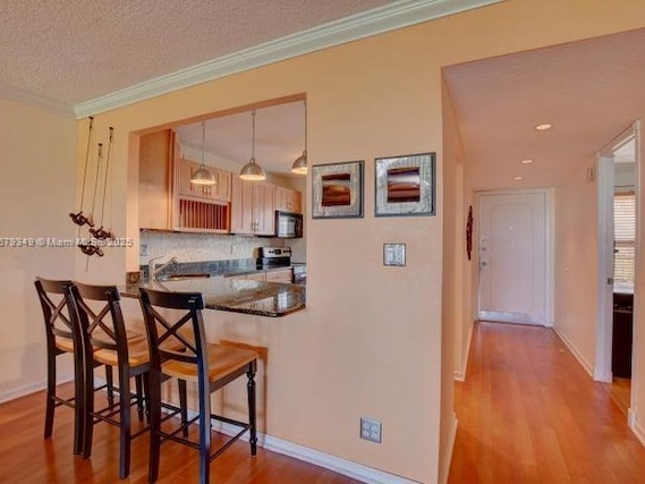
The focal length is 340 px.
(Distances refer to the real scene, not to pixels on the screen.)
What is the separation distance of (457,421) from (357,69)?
240cm

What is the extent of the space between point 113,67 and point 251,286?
1735mm

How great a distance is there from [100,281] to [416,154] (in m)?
2.76

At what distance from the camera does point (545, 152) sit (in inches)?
117

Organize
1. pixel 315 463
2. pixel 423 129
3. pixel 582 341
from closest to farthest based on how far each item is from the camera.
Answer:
pixel 423 129 < pixel 315 463 < pixel 582 341

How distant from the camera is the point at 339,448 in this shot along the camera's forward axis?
1.87 meters

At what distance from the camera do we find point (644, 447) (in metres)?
2.06

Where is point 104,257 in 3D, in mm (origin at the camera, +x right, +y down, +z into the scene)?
(-1791, 131, 2918)

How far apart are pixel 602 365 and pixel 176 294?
3632mm

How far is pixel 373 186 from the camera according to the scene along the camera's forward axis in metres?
1.75

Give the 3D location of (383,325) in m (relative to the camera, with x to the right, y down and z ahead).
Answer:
(0.32, 0.43, 1.73)

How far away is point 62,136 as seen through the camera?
3.08m

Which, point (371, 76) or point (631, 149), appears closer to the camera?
point (371, 76)

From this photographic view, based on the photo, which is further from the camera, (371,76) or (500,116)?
(500,116)

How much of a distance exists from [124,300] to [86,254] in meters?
0.66

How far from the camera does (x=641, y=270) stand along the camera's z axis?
215 cm

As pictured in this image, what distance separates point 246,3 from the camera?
1670 millimetres

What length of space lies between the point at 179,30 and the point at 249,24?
40 centimetres

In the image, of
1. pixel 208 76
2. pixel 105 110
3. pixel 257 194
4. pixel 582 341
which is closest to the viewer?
pixel 208 76

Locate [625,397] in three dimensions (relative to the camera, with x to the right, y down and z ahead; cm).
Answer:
(251, 129, 271)

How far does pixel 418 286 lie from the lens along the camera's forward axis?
5.39 ft

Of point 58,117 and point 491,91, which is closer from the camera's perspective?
point 491,91

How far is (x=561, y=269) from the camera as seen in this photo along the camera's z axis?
4.40m
